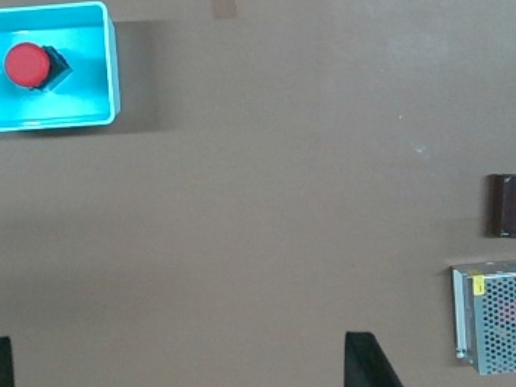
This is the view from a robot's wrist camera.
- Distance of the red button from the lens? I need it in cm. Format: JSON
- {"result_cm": 47.9}
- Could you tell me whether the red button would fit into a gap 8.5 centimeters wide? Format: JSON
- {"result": true}
